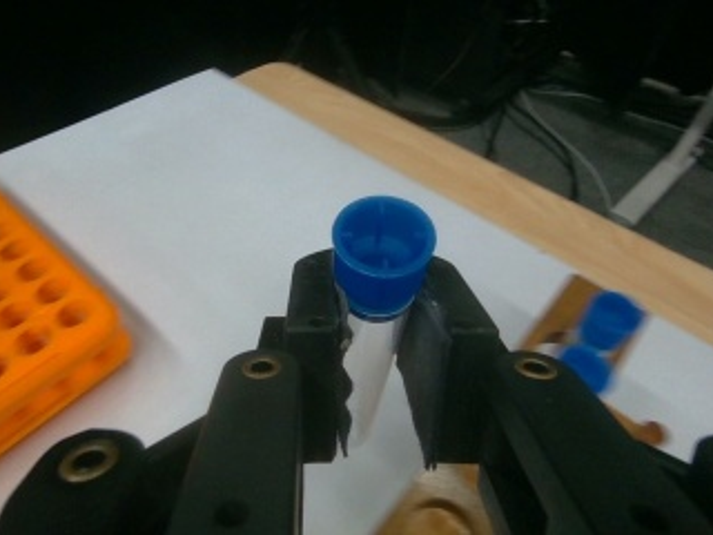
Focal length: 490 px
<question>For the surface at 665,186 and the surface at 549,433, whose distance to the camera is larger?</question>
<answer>the surface at 665,186</answer>
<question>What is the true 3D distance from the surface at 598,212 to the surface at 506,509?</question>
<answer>about 58.5 inches</answer>
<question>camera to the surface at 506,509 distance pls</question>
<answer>about 2.7 inches</answer>
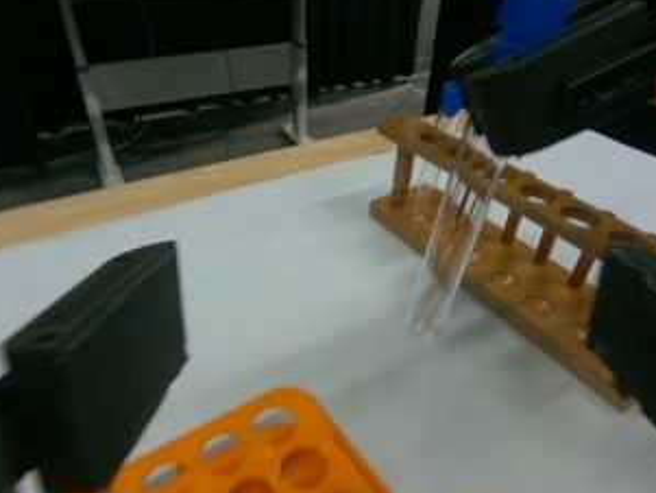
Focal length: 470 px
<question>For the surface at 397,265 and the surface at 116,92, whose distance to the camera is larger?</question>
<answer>the surface at 116,92</answer>
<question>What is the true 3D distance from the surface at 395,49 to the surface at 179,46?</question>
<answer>about 50.6 inches</answer>
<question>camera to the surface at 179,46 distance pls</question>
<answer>about 73.7 inches</answer>
